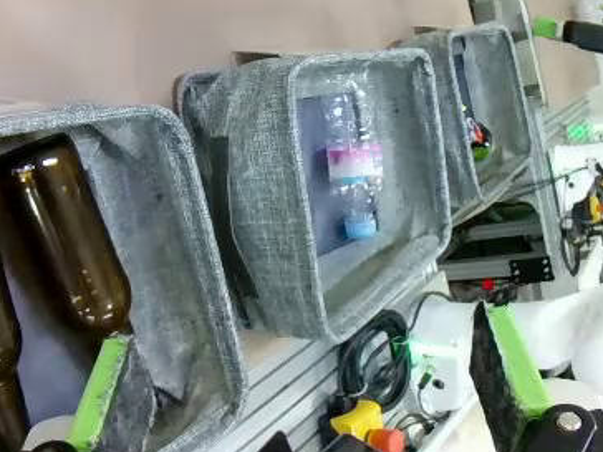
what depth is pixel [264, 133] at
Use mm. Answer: 416 millimeters.
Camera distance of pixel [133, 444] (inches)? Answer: 5 inches.
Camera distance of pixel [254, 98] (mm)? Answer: 421 millimeters.
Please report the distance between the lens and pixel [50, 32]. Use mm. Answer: 383 millimeters.
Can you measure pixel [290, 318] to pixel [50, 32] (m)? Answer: 0.27 meters.
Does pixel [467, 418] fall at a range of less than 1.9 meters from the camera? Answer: Yes.
